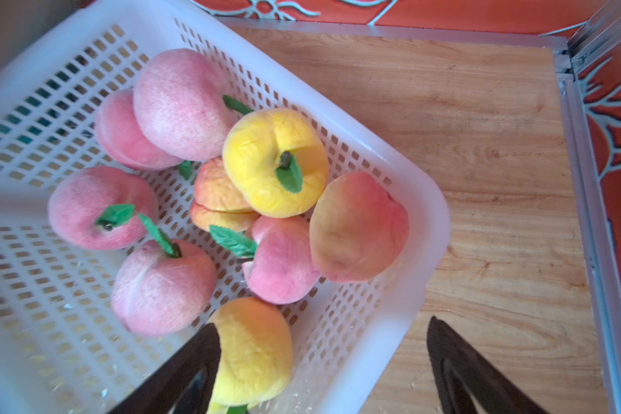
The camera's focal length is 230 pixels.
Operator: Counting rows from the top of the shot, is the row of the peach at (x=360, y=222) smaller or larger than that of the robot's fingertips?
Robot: Smaller.
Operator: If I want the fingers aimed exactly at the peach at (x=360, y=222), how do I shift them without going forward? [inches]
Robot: Right by 0.8 inches; up by 0.6 inches.
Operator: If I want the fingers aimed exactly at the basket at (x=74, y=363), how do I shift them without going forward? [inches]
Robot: Left by 6.9 inches; down by 3.1 inches.
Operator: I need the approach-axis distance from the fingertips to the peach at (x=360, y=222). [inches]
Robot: 2.4 inches.
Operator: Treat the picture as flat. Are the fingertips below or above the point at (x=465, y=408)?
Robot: Above.
